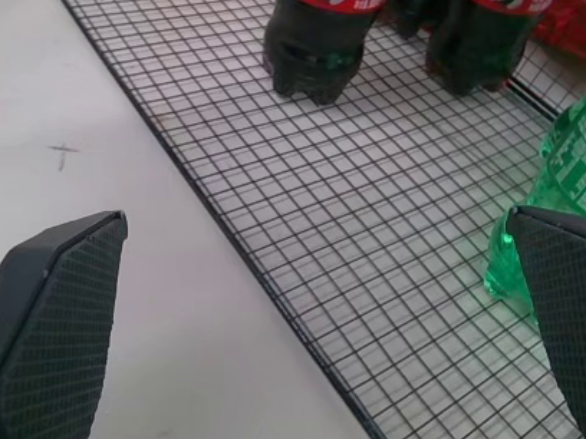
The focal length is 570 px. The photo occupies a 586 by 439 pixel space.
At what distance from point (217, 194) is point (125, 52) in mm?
127

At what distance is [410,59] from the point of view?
1.360 feet

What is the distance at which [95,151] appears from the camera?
0.28 m

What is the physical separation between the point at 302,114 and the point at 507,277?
0.15 meters

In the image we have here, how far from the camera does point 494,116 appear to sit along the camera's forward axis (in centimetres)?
39.2

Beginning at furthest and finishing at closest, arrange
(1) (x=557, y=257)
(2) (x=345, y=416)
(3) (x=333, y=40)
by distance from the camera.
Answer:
(3) (x=333, y=40), (2) (x=345, y=416), (1) (x=557, y=257)

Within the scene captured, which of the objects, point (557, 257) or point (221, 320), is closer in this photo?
point (557, 257)

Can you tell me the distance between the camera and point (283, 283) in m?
0.26

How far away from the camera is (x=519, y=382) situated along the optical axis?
0.26 m

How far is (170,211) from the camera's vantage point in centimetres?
27.1

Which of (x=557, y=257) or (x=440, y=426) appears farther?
(x=440, y=426)

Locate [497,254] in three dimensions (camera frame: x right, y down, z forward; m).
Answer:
(0.096, 0.016, 0.271)

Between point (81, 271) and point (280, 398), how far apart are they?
161 millimetres

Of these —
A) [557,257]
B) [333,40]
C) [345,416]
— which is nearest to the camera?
[557,257]

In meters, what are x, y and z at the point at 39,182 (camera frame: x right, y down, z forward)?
(-0.120, -0.017, 0.262)

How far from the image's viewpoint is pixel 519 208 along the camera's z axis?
10.1 cm

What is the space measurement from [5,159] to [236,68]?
155 mm

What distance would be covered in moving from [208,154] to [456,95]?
192 millimetres

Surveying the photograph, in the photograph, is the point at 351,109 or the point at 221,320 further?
the point at 351,109

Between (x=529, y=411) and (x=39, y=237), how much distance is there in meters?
0.23

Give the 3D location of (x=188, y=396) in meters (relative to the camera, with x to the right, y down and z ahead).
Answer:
(-0.039, 0.067, 0.216)

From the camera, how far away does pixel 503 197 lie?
33.9 centimetres

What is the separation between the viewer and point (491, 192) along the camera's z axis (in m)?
0.34
